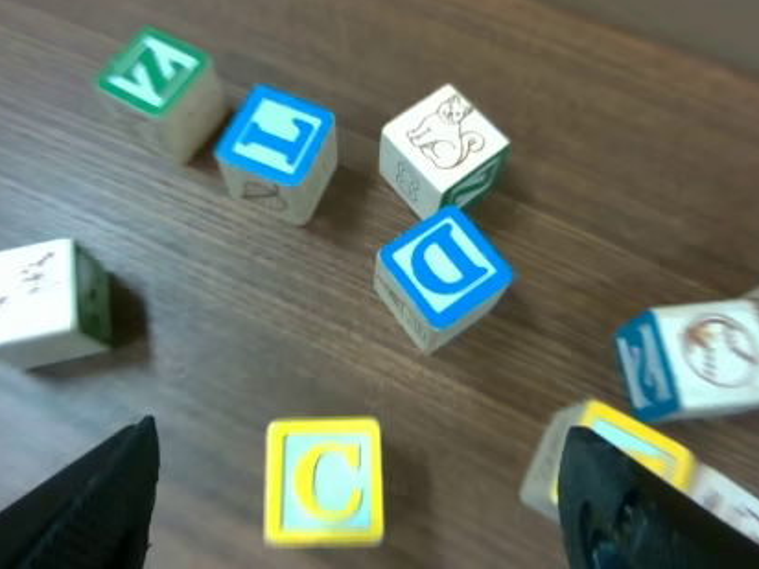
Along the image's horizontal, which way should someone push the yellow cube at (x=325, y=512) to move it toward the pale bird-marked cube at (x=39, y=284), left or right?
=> left
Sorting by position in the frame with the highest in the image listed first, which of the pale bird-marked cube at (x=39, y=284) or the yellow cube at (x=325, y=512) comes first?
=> the pale bird-marked cube
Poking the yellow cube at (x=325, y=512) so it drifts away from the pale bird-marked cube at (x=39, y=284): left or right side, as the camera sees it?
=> left
